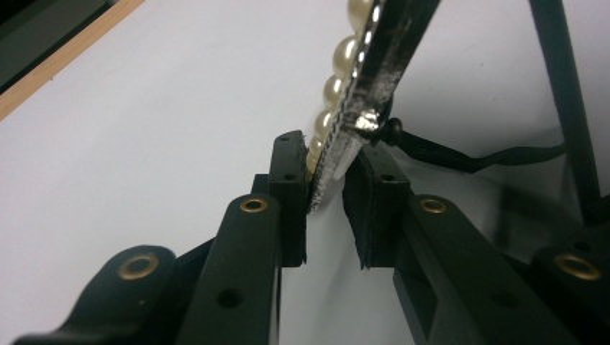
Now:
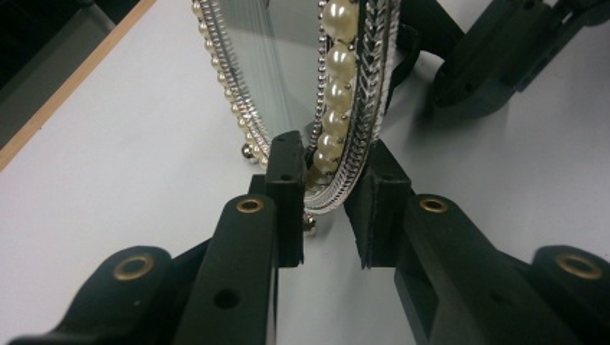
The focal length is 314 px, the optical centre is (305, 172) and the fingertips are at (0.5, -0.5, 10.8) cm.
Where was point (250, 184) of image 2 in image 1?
[351, 163]
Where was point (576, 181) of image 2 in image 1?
out of view
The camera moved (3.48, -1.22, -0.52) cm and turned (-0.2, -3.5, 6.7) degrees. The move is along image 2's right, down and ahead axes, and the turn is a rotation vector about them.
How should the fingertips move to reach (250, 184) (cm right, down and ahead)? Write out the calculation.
In image 1: (351, 163)
Lens distortion: small
Without the rotation = (351, 163) rotated by (0.2, 3.5, -6.7) degrees = (369, 155)
Disparity in x = 369 - 250 = 119 px
Pixels from centre = 369 - 305 = 64 px
Depth = (focal length * move right - pixels from centre * move ahead) / disparity = (314 * 3.48 - 64 * (-0.52)) / 119 = (1092.72 - (-33.28)) / 119 = 1126 / 119 = 9.5 cm
Right of the camera = (x - centre x) * depth / focal length = (250 - 305) * 9.5 / 314 = -1.7 cm
Down from the camera = (y - centre y) * depth / focal length = (184 - 172) * 9.5 / 314 = 0.4 cm
From the fingertips = (right, down, depth) - fingertips = (-1.7, 0.4, 9.5) - (0.5, -0.5, 10.8) = (-2.2, 0.9, -1.3) cm
Between the fingers? maybe
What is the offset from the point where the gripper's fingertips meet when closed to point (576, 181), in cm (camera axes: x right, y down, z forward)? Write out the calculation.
In image 1: out of view, so can't triangulate
Estimated depth: about 11.5 cm
Right of the camera: about 10.1 cm
Down from the camera: about 0.3 cm
From the fingertips = (right, down, depth) - fingertips = (10.1, 0.3, 11.5) - (0.5, -0.5, 10.8) = (9.6, 0.8, 0.7) cm
Between the fingers? no
